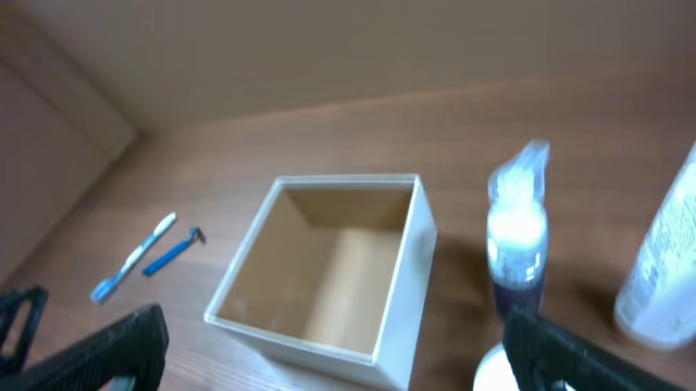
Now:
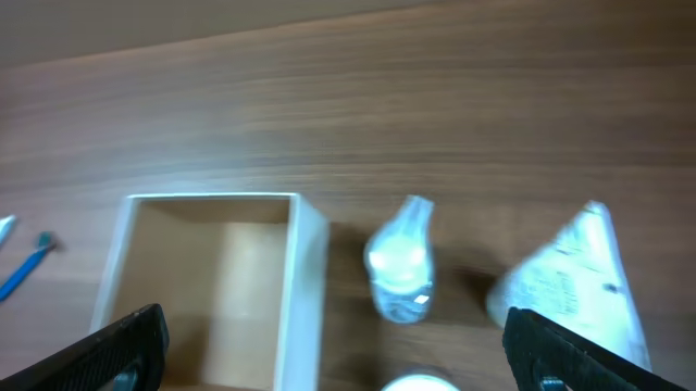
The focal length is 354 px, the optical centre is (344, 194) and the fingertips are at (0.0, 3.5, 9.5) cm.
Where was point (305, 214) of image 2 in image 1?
[422, 201]
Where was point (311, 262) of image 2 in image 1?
[421, 254]
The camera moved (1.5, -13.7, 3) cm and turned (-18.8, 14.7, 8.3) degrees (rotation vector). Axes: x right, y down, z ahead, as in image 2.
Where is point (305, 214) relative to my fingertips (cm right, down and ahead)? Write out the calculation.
Match in image 1: (422, 201)
Lens distortion: small
Without the rotation = (422, 201) rotated by (18.8, -14.7, -8.3) degrees = (323, 77)
Shift in y = 77 − 214 = -137 px
Pixels from centre = 77 − 194 = -117 px
Depth = (focal length × move down − pixels from centre × move ahead) / shift = (354 × (-13.7) − (-117) × 3) / (-137) = (-4849.8 − (-351)) / (-137) = -4498.8 / (-137) = 32.8 cm
Right of the camera = (x − centre x) × depth / focal length = (305 − 344) × 32.8 / 354 = -3.6 cm
Down from the camera = (y − centre y) × depth / focal length = (214 − 194) × 32.8 / 354 = 1.9 cm
Offset = (right, down, depth) − fingertips = (-3.6, 1.9, 32.8) − (0.0, 3.5, 9.5) = (-3.6, -1.6, 23.3) cm
Is that point where the fingertips would close? no
